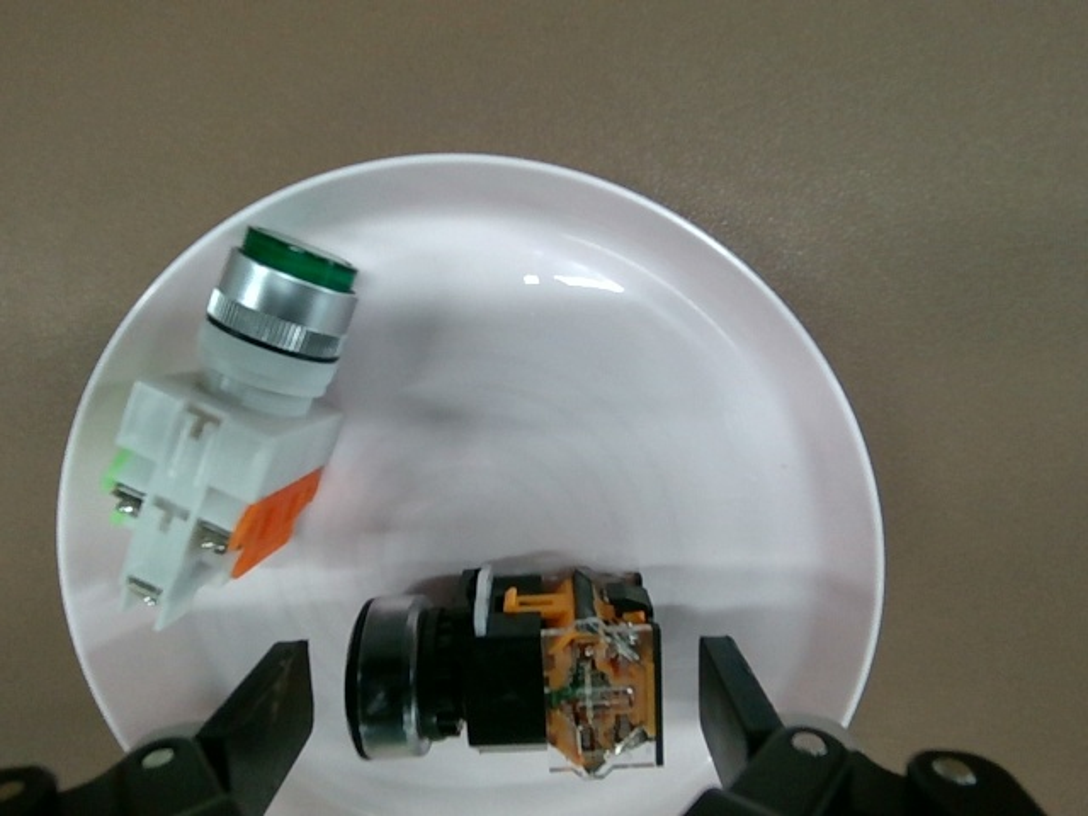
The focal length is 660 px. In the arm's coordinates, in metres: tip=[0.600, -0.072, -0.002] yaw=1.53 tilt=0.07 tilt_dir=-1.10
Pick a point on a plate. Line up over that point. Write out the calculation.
Plate: at (572, 386)
Spot straight below the gripper: (504, 650)
Error right in the picture ≈ 0.017 m
Error up in the picture ≈ 0.067 m
Picture right, in the arm's axes = (cos(yaw), sin(yaw)) = (cos(1.53), sin(1.53)) = (0.041, 0.999)
Picture up, in the arm's axes = (-sin(yaw), cos(yaw)) = (-0.999, 0.041)
Move = error right × picture right + error up × picture up = 0.017 × (0.041, 0.999) + 0.067 × (-0.999, 0.041) = (-0.066, 0.020) m
Goal = tip + move = (0.600, -0.072) + (-0.066, 0.020) = (0.534, -0.052) m
Distance to move = √((-0.066)² + 0.020²) = 0.069 m
Lined up before the move (within 0.02 m)? 0.069 ≥ 0.02, so no
